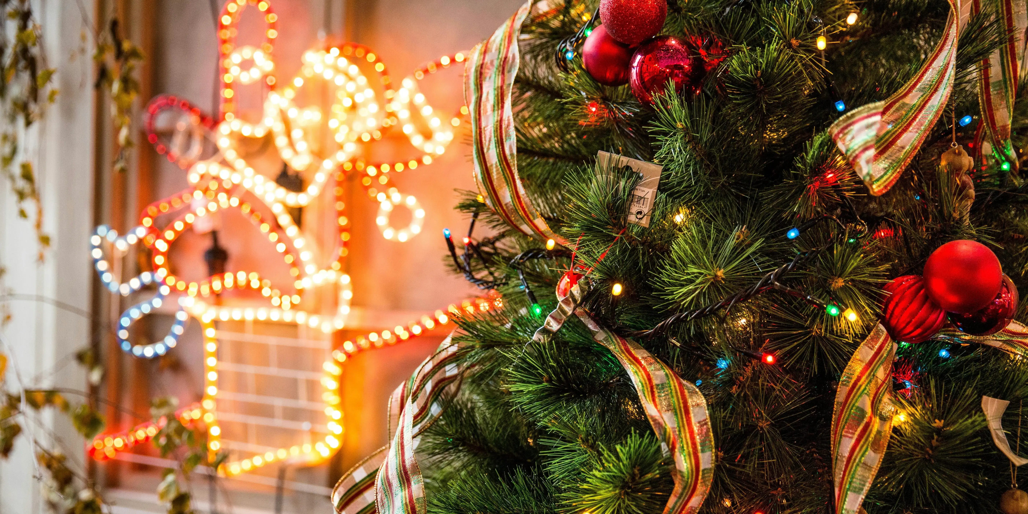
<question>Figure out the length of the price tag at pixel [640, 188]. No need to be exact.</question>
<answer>65 millimeters</answer>
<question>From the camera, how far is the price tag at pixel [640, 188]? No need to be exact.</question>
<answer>597 millimeters</answer>
